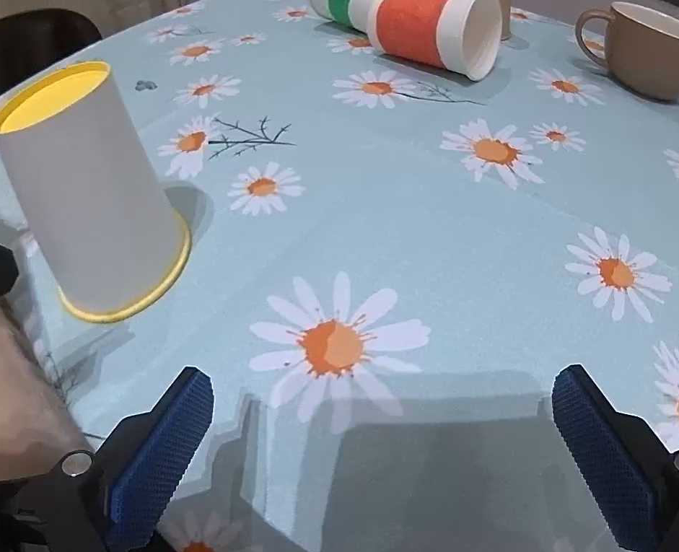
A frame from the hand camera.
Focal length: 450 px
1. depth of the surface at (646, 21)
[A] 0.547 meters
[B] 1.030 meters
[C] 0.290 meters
[C] 0.290 meters
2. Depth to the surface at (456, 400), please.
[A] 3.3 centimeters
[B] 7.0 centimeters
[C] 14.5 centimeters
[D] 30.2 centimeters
[C] 14.5 centimeters
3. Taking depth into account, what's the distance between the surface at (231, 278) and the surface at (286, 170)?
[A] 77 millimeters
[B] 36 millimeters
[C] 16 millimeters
[A] 77 millimeters
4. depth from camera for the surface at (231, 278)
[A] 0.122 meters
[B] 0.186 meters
[B] 0.186 meters
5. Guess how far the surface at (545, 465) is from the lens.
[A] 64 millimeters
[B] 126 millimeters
[B] 126 millimeters
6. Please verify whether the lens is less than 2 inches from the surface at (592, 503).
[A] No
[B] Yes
[A] No
